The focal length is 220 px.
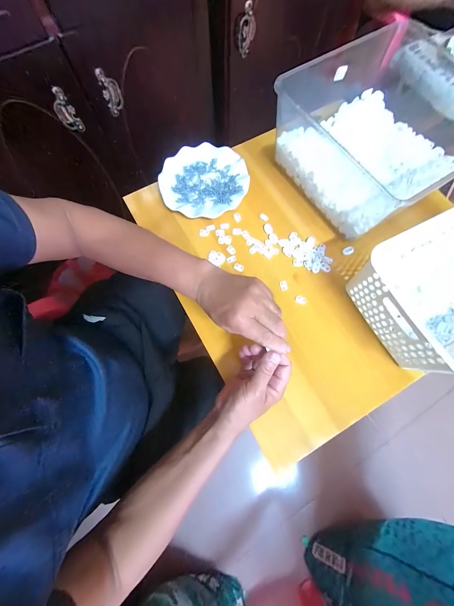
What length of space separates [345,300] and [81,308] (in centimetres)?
52.4

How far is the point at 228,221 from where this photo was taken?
1.536 feet

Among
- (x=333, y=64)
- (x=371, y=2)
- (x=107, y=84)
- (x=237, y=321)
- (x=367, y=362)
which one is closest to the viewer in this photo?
(x=237, y=321)

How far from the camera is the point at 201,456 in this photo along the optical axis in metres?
0.287

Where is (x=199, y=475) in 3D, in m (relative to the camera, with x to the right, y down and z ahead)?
(-0.036, 0.221, 0.278)

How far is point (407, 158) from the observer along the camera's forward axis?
480 mm

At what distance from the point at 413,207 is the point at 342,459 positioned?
2.751 ft

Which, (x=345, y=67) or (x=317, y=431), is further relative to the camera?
(x=345, y=67)

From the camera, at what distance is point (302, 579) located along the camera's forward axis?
2.140ft

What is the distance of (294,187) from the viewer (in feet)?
1.639

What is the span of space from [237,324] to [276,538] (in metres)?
0.870

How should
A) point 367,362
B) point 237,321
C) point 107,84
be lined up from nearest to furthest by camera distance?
point 237,321
point 367,362
point 107,84

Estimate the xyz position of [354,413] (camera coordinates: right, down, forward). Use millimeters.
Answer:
(202, 177, 356)

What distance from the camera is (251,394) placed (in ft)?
0.928

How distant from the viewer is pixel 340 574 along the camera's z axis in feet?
1.918

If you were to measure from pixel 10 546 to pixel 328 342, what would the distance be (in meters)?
0.428

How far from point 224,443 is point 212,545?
0.780 meters

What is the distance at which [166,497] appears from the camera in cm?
27.6

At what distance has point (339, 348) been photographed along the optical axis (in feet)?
1.302

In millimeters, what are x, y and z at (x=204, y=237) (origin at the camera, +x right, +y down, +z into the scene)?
(-46, -130, 459)

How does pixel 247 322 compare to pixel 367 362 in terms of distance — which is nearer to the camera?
pixel 247 322

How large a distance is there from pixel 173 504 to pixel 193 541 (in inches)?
29.50

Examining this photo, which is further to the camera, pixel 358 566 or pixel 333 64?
pixel 358 566
